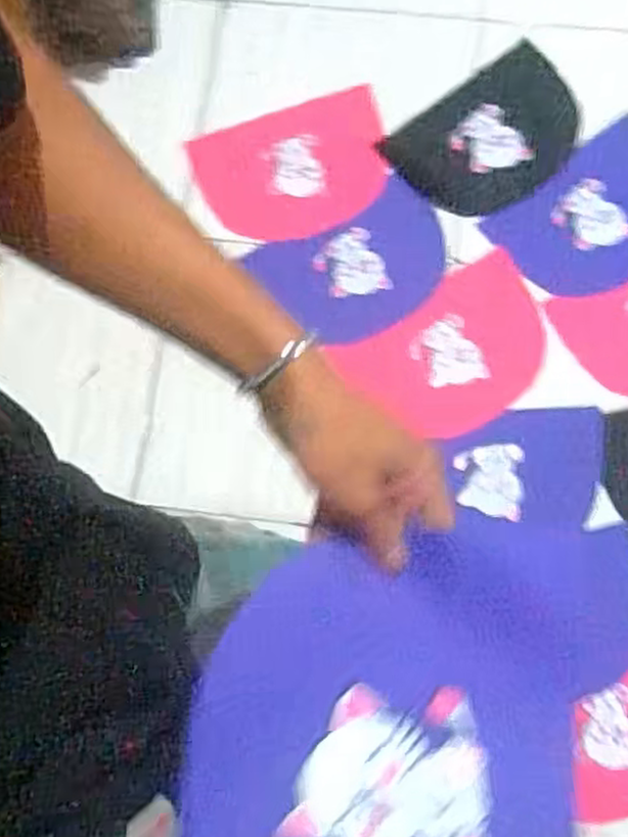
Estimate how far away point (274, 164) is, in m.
1.103
